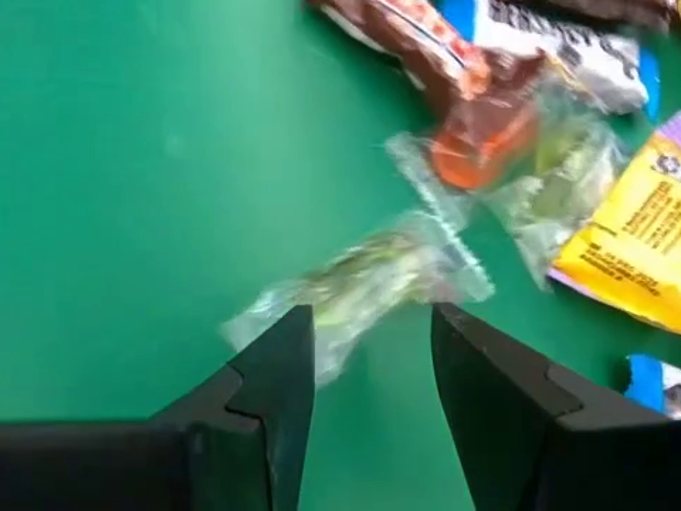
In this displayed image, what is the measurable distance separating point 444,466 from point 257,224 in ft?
0.30

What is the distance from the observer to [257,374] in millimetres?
71

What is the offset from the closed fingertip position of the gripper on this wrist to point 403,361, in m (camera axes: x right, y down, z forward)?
(0.012, 0.014, 0.031)

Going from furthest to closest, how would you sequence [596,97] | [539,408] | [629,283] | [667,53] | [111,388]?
[667,53]
[596,97]
[629,283]
[111,388]
[539,408]

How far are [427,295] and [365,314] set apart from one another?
22mm

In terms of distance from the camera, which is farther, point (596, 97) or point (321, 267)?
point (596, 97)

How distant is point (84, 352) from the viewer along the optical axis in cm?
12.1

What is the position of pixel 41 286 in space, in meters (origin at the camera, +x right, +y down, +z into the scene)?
(-0.082, 0.008, 0.123)

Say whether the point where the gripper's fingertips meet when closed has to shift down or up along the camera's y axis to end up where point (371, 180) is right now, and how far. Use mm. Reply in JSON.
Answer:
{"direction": "up", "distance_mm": 43}

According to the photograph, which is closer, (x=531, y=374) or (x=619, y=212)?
(x=531, y=374)

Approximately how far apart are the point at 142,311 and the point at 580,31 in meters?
0.19

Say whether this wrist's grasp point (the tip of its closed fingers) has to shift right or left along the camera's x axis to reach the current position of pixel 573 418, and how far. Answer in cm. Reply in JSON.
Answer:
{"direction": "right", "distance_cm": 2.3}

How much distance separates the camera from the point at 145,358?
0.12 m

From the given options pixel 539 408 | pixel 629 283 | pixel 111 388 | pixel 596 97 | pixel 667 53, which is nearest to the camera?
pixel 539 408

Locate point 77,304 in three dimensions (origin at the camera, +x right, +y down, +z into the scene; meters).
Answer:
(-0.072, 0.013, 0.124)

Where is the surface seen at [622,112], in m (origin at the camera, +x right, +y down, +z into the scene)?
(0.109, -0.055, 0.181)

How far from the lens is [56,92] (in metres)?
0.14

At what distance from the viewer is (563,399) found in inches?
2.53

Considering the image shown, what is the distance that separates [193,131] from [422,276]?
8.4cm

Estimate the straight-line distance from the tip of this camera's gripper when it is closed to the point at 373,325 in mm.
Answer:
32

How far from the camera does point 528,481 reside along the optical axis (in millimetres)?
67

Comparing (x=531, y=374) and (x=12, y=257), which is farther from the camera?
(x=12, y=257)

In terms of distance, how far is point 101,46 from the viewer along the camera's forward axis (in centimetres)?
14.4

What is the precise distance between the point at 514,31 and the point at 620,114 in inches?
2.12

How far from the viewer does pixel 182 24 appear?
15.2 centimetres

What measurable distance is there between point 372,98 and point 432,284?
0.07 m

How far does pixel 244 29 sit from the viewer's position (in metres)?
0.16
